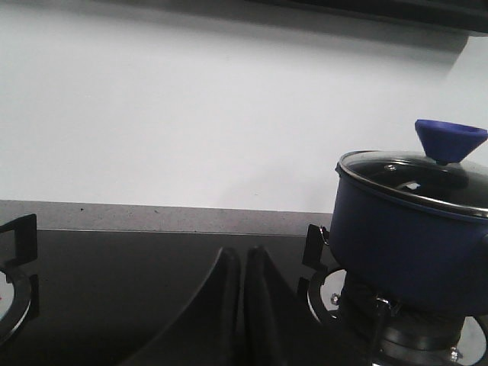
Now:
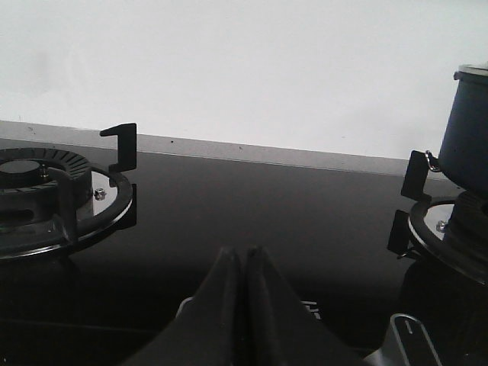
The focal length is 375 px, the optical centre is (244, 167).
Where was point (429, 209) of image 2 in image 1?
[327, 277]
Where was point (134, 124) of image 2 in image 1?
[33, 215]
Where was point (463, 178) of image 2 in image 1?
[346, 264]
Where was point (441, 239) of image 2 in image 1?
[334, 315]
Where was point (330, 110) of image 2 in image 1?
[242, 171]
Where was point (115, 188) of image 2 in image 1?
[12, 288]
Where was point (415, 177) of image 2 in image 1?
[312, 250]
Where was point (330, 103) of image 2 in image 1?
[241, 165]
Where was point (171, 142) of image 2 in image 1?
[81, 210]
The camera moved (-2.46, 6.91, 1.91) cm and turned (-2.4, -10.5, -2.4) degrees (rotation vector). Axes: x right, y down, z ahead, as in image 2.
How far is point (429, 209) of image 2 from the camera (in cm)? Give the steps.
Same point in image 1: (327, 277)
Lens distortion: small
Corrected for the turn = (327, 277) rotated by (2.4, 10.5, 2.4) degrees = (397, 271)
Shift in y = 271 - 209 = 62 px
Pixels from centre = 271 - 167 = 104 px
Depth = (focal length * move down - pixels from centre * move ahead) / shift = (375 * 6.91 - 104 * 1.91) / 62 = (2591.25 - 198.64) / 62 = 2392.61 / 62 = 38.6 cm
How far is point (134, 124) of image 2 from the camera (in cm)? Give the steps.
Same point in image 1: (33, 215)
Lens distortion: small
Corrected for the turn = (33, 215) rotated by (2.4, 10.5, 2.4) degrees = (115, 189)
Shift in y = 189 - 124 = 65 px
Pixels from centre = 189 - 167 = 22 px
Depth = (focal length * move down - pixels from centre * move ahead) / shift = (375 * 6.91 - 22 * 1.91) / 65 = (2591.25 - 42.02) / 65 = 2549.23 / 65 = 39.2 cm
